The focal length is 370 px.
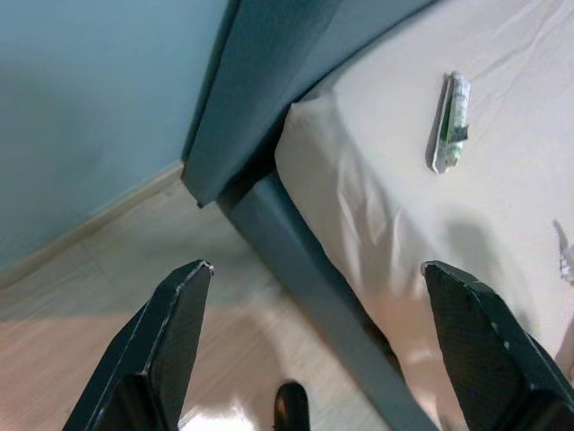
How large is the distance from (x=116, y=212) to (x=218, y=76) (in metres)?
0.381

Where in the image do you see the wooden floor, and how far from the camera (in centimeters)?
[108, 295], 66.7 centimeters

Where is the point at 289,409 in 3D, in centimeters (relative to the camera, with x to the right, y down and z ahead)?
(-0.1, 37.8, 70.5)

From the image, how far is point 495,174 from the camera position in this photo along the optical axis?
1.411ft

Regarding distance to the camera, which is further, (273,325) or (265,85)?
(273,325)

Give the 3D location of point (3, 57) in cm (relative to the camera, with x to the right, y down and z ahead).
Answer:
(-18.4, -10.1, 23.2)

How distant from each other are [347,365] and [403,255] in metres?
0.452

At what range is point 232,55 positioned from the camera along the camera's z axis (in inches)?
15.39

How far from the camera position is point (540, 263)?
40.8 cm

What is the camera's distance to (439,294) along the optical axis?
0.102m

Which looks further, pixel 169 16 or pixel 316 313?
pixel 316 313

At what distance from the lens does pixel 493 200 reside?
0.415m

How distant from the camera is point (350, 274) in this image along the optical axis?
49.2cm

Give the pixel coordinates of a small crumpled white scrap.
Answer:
(565, 261)

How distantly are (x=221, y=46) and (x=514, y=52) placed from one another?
433 mm

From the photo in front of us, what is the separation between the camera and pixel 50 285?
0.634 meters

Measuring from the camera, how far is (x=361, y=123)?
1.328ft

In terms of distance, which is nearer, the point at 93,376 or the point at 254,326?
the point at 93,376

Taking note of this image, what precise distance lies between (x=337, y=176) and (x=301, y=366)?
509 millimetres
